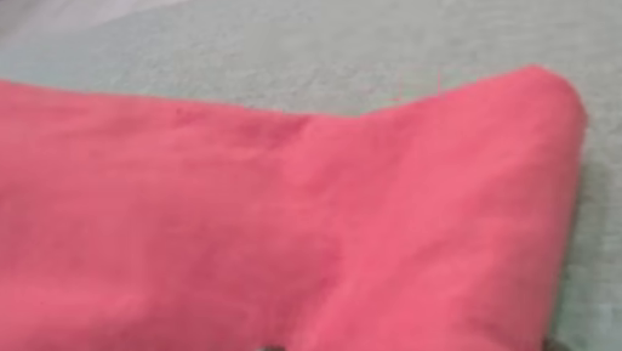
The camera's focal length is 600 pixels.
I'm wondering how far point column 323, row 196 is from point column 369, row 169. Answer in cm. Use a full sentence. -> Between point column 369, row 169 and point column 323, row 196, the distance is 1.1 centimeters.
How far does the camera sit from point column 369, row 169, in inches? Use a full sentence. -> In camera coordinates, point column 369, row 169 has a depth of 5.0 inches.
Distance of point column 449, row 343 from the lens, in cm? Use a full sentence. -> The z-distance from the camera to point column 449, row 343 is 8.5 centimeters.
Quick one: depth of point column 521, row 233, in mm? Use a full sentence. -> From where the picture was taken, point column 521, row 233 is about 96 millimeters away.
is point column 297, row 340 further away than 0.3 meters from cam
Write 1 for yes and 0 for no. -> 0
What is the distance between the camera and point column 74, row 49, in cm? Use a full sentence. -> The camera sees point column 74, row 49 at a depth of 33.5 centimeters.
